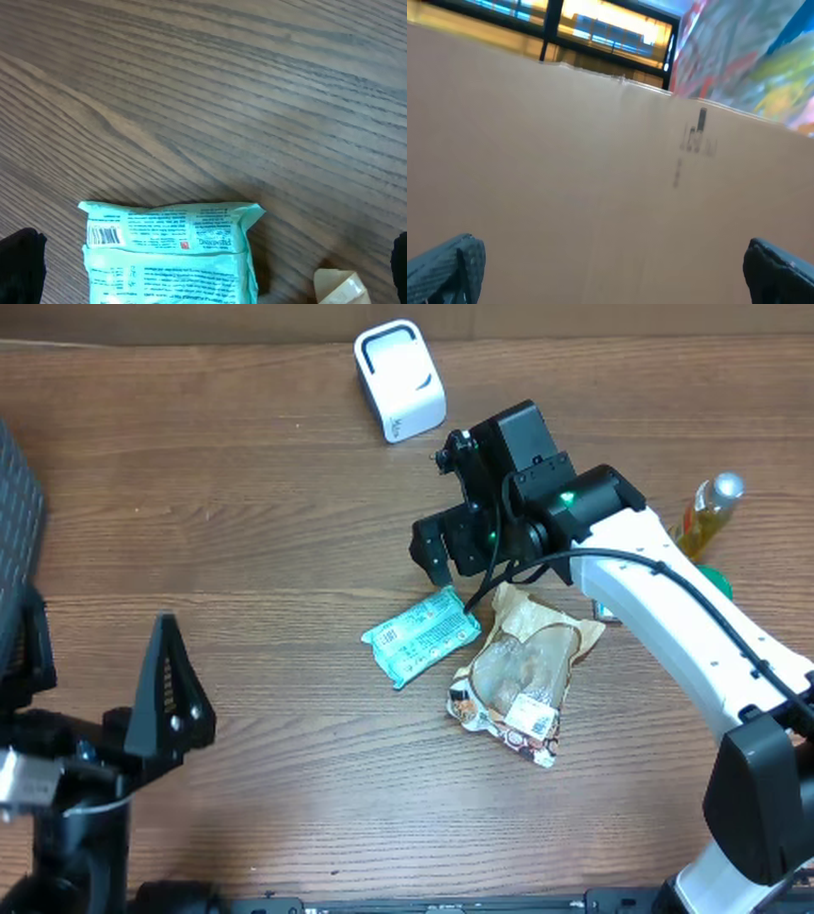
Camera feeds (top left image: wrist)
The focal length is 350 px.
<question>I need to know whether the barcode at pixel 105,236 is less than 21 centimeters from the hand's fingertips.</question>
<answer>yes</answer>
